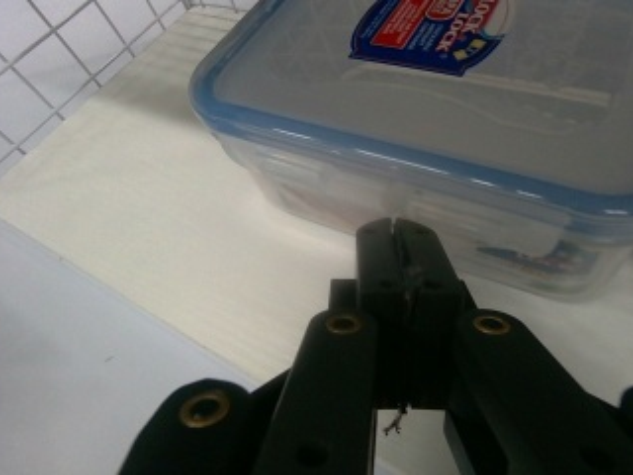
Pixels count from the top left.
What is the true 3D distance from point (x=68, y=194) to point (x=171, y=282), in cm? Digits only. 7.4
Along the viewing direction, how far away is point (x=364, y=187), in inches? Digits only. 3.6
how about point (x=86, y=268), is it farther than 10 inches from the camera no
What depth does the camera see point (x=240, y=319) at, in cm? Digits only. 13.6
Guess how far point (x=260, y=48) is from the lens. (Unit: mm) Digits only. 123
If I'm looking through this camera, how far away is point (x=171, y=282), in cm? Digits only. 15.0
